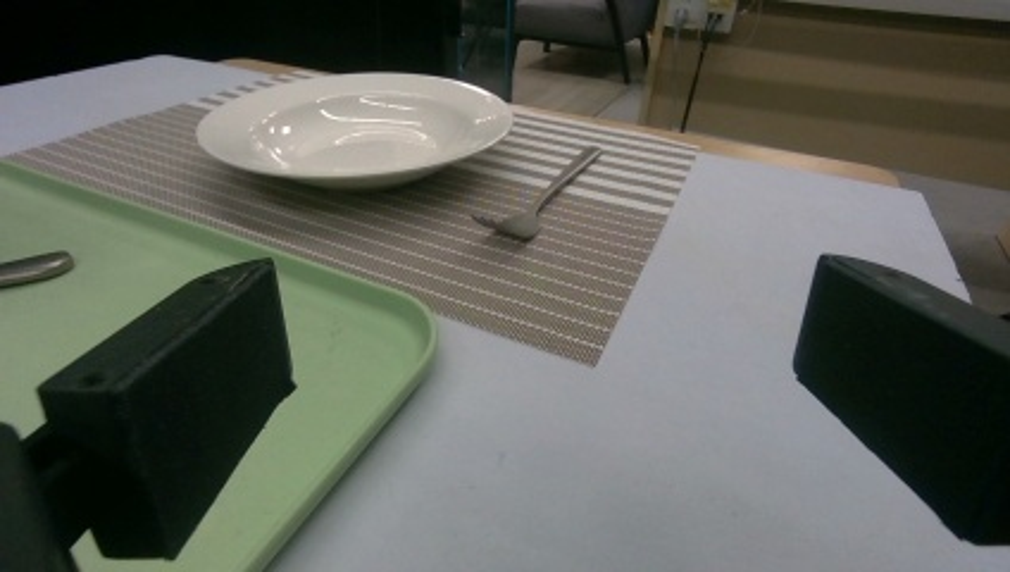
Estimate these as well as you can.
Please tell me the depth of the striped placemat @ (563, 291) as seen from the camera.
263 mm
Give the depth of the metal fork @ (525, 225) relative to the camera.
311 mm
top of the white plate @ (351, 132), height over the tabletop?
36 mm
